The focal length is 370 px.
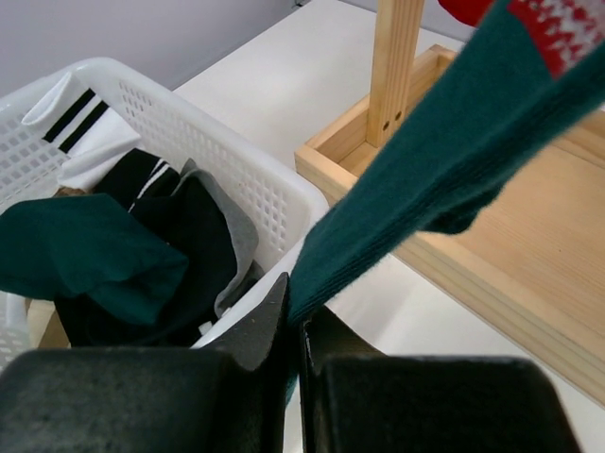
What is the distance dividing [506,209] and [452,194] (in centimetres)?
32.9

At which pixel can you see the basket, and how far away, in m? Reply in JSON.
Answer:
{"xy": [208, 132], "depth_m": 0.312}

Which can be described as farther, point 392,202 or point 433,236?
point 433,236

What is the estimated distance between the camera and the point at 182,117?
32.8cm

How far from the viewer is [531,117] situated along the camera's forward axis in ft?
0.210

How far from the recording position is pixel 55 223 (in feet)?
0.838

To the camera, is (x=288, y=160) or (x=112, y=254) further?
(x=288, y=160)

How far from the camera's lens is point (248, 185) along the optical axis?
30.8 cm

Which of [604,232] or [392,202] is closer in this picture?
[392,202]

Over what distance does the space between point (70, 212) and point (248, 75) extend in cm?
34.7

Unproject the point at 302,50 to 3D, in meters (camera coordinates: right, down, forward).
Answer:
(0.001, -0.267, 0.548)

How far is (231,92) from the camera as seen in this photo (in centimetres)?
50.5

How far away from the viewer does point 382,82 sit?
35.2 centimetres

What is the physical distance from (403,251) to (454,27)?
1.355 feet

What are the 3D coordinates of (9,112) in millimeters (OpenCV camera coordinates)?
(-287, -115, 359)

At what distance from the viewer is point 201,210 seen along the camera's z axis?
12.42 inches

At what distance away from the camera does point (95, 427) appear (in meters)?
0.030

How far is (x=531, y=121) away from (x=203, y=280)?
27.0cm
